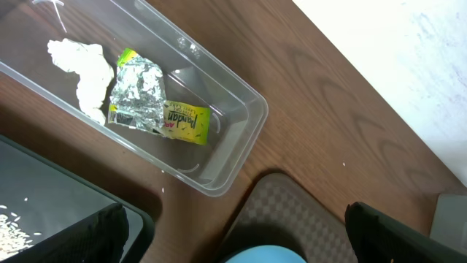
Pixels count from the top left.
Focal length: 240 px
If this photo were printed as a transparency, would the silver wrapper appear on the right or left when viewed face-down?
Answer: right
Which direction, right or left, do you sweep the silver wrapper to get it closer to the gripper, as the camera sees it?
Answer: right
